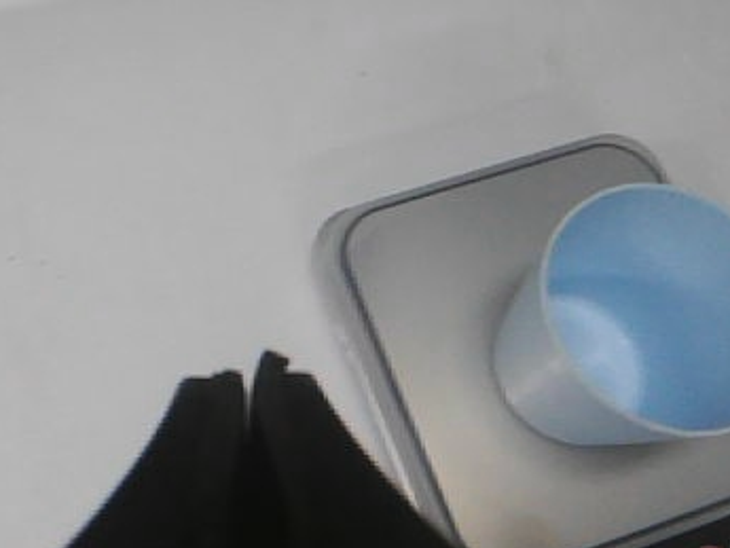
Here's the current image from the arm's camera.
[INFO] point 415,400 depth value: 38.2 cm.
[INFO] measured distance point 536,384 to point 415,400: 5.2 cm.
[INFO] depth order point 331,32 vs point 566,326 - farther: Point 331,32.
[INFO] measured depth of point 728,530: 40.0 cm.
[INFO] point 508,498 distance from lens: 37.7 cm.
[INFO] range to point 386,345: 38.7 cm.
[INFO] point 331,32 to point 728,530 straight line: 25.2 cm.
